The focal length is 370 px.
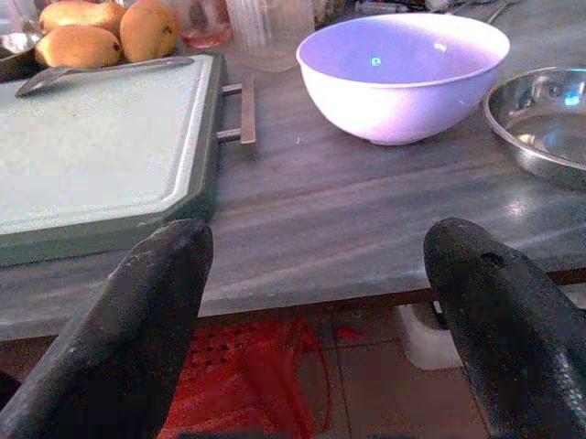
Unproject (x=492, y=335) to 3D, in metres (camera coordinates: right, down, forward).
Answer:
(0.037, 0.022, 0.070)

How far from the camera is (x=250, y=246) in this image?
216mm

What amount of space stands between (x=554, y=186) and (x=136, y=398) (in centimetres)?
25.1

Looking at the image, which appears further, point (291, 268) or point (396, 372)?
point (396, 372)

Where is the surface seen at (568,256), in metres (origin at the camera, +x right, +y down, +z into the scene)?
(0.142, 0.018, 0.192)

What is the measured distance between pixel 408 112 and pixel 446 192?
0.055 meters

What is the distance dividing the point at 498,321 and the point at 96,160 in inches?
10.86

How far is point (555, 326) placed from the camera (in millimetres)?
59

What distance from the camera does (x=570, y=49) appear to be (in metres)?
0.363

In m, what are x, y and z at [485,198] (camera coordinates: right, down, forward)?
(0.114, -0.014, 0.222)

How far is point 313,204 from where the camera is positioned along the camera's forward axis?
23.6 cm

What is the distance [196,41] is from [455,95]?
0.388 metres

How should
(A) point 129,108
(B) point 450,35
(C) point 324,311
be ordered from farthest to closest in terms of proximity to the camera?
1. (A) point 129,108
2. (B) point 450,35
3. (C) point 324,311

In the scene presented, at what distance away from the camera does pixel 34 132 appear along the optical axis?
31.3 centimetres

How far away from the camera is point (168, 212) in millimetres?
213

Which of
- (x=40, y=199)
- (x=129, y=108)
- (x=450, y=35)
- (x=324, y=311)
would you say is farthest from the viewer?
(x=129, y=108)

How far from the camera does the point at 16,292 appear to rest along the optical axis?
0.688ft

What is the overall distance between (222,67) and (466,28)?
0.234m

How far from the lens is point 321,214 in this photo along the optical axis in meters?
0.228

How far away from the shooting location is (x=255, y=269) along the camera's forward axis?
204 mm

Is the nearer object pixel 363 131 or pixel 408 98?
pixel 408 98

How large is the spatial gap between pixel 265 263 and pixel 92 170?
14.7 centimetres
